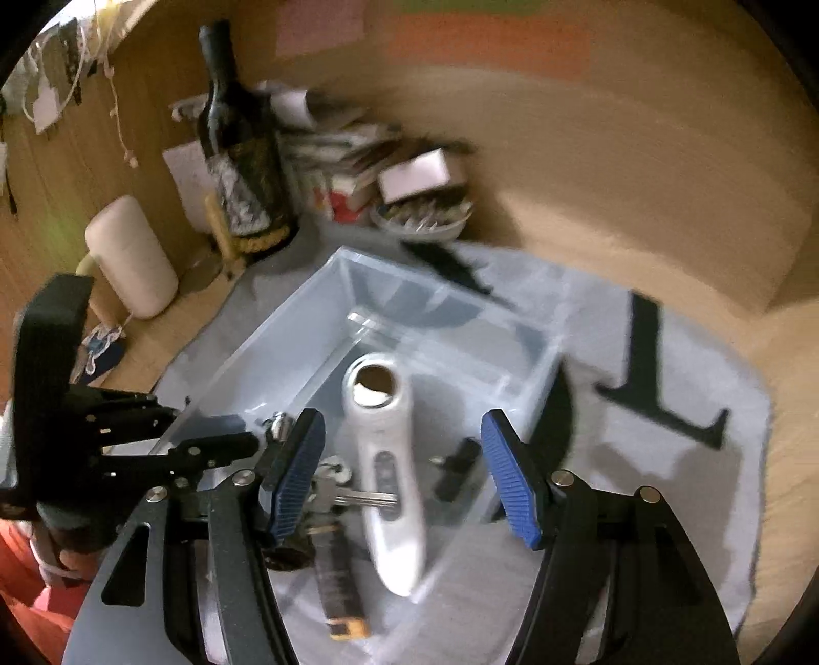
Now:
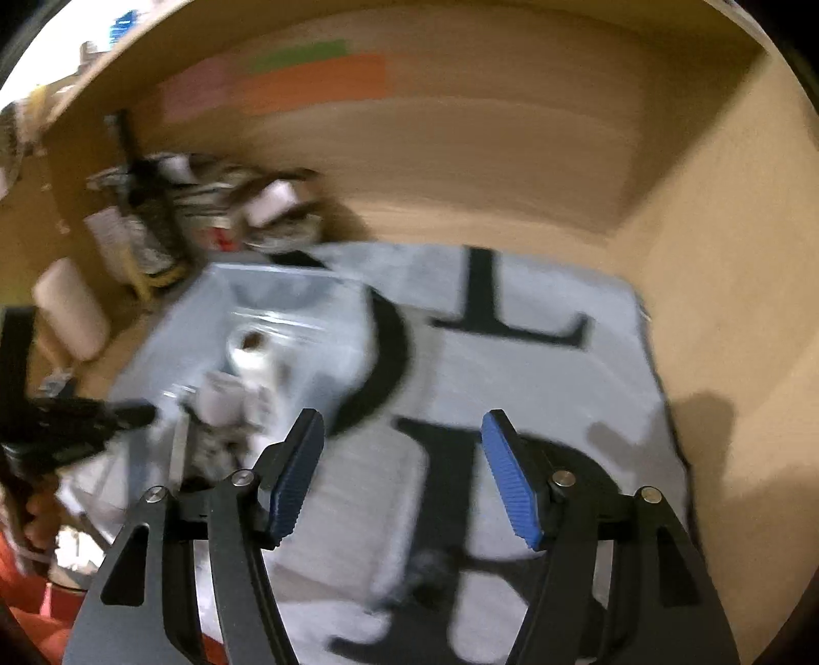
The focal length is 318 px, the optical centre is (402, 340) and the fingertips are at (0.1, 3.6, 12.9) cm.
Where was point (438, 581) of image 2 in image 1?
out of view
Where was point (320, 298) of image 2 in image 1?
[467, 323]
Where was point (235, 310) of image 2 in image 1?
[353, 312]
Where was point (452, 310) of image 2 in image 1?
[616, 375]
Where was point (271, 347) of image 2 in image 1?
[403, 385]
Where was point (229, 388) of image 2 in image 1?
[341, 432]
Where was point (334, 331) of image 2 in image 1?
[487, 376]
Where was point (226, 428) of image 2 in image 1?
[334, 487]
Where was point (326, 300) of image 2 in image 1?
[474, 327]
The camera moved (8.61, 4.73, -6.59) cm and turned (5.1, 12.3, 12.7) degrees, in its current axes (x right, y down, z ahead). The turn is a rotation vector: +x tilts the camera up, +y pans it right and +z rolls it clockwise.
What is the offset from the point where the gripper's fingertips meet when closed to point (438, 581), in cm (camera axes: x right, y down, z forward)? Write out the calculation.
Same point in image 1: out of view, so can't triangulate
Depth by eye ≈ 15.9 cm
Right of the camera ≈ 2.3 cm
Down from the camera ≈ 15.4 cm
From the fingertips = (right, down, depth) - fingertips = (2.3, 15.4, 15.9) - (0.1, 3.6, 12.9) = (2.2, 11.8, 3.0) cm
Between the fingers? no
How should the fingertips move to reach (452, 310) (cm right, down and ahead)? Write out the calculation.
Same point in image 1: (616, 375)
Lens distortion: too large to triangulate
Depth by eye ≈ 32.9 cm
Right of the camera ≈ 5.3 cm
Down from the camera ≈ -3.2 cm
From the fingertips = (right, down, depth) - fingertips = (5.3, -3.2, 32.9) - (0.1, 3.6, 12.9) = (5.2, -6.8, 20.0) cm
Between the fingers? no
